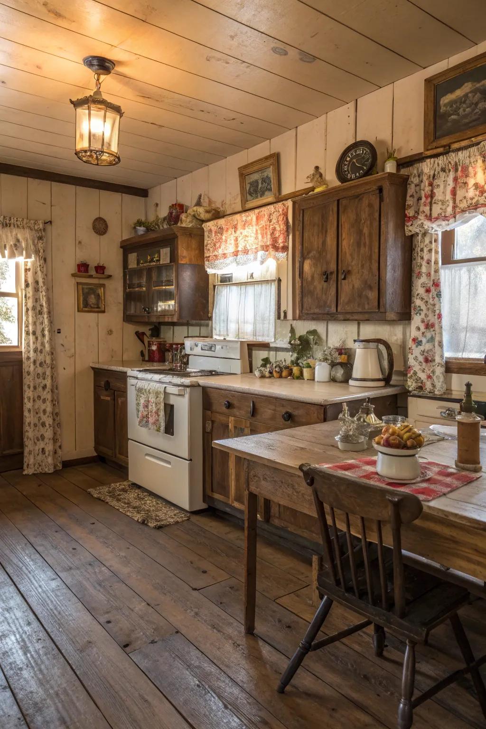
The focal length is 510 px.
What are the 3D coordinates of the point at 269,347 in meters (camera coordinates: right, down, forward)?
(0.20, -0.13, 3.94)

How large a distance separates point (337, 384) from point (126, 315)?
107 inches

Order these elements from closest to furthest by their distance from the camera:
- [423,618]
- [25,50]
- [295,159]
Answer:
[423,618]
[25,50]
[295,159]

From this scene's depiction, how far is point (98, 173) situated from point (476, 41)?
130 inches

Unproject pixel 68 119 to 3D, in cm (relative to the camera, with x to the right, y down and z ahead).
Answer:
(-119, -167, 350)

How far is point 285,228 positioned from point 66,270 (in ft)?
7.51

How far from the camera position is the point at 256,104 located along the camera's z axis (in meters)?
3.23

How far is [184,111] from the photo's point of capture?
11.0 ft

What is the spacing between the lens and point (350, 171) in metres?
3.12

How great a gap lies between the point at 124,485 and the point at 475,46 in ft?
12.3

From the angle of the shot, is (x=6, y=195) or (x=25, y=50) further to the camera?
(x=6, y=195)

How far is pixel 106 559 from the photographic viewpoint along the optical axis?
2867 mm

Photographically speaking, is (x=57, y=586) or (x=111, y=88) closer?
(x=57, y=586)

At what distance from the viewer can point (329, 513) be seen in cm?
177

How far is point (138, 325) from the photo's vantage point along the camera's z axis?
211 inches

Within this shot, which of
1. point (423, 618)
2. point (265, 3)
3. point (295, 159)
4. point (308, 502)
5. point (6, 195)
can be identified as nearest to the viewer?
point (423, 618)

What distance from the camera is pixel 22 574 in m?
2.70

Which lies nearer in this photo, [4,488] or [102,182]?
[4,488]

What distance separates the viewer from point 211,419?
3.47 m

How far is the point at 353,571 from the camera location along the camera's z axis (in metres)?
1.52

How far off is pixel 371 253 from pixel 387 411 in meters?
0.91

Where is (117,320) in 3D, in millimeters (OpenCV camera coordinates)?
(-1269, -445, 5215)

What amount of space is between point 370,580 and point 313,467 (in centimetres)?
36
